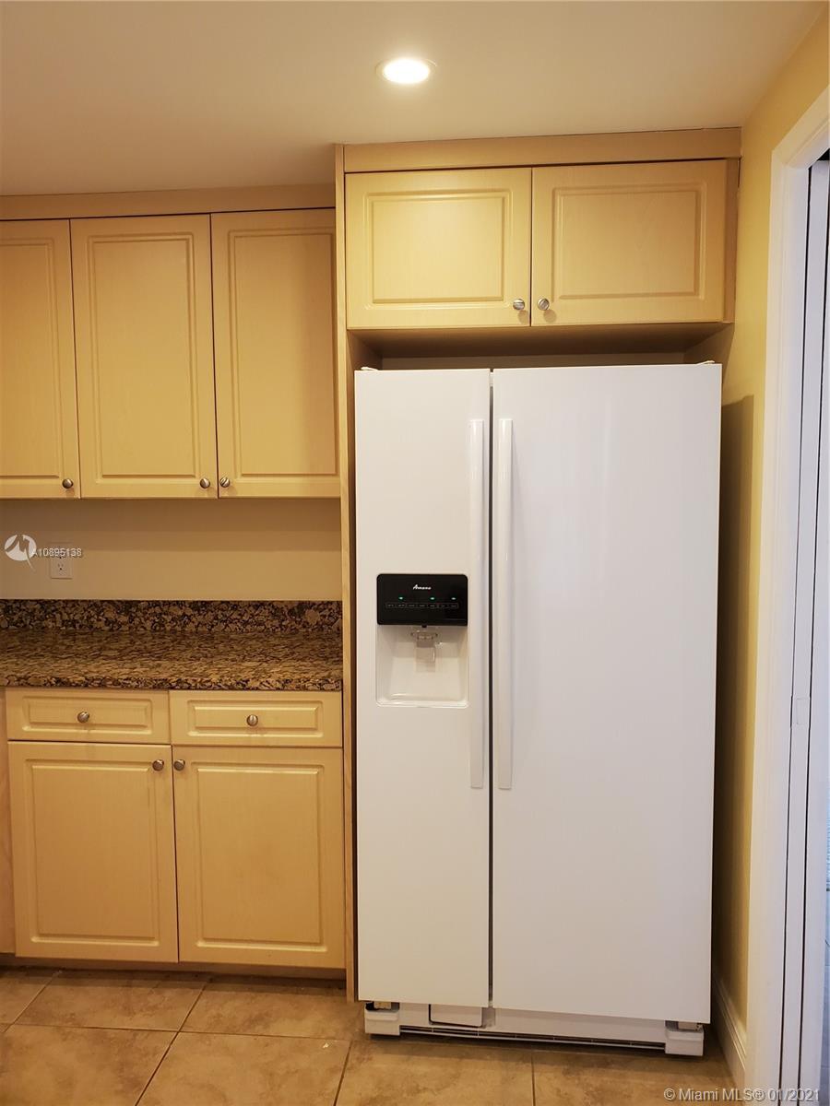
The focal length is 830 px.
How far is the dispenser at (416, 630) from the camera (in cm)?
204.8
